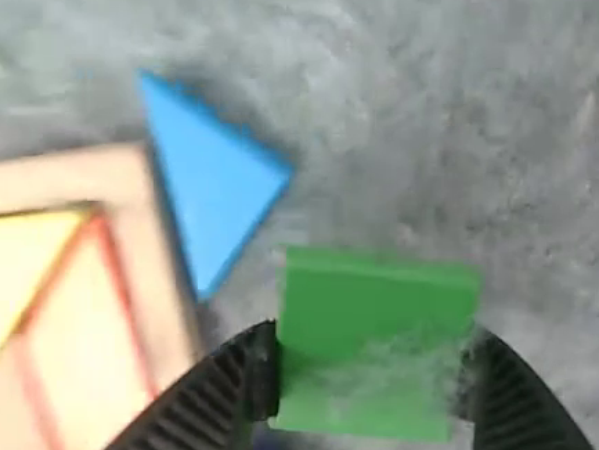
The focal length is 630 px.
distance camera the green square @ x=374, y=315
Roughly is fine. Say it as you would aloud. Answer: twelve centimetres
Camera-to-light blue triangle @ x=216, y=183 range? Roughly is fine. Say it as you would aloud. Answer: thirteen centimetres
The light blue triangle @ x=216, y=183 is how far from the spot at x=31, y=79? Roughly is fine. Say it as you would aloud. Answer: five centimetres
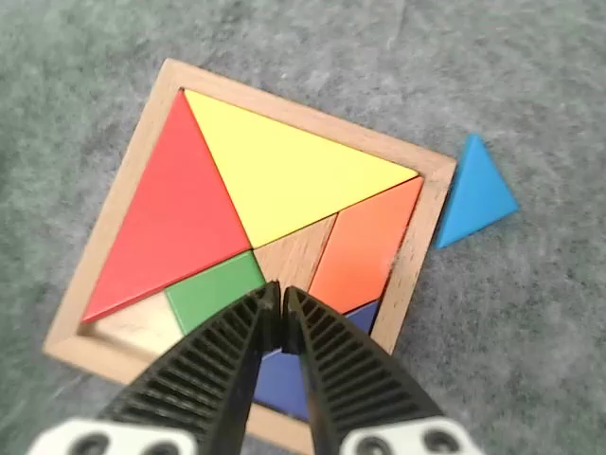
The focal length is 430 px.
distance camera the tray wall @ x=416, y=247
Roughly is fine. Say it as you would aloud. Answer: sixteen centimetres
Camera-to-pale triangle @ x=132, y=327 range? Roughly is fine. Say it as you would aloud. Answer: seventeen centimetres
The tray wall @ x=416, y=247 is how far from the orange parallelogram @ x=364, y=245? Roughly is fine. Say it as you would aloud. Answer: two centimetres
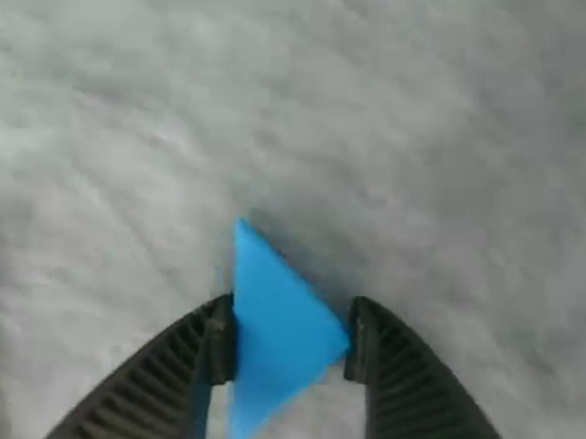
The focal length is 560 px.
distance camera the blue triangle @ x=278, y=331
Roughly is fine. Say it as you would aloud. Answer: twelve centimetres
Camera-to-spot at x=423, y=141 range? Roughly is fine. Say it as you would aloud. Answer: twelve centimetres
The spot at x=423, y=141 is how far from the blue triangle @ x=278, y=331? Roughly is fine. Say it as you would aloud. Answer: five centimetres
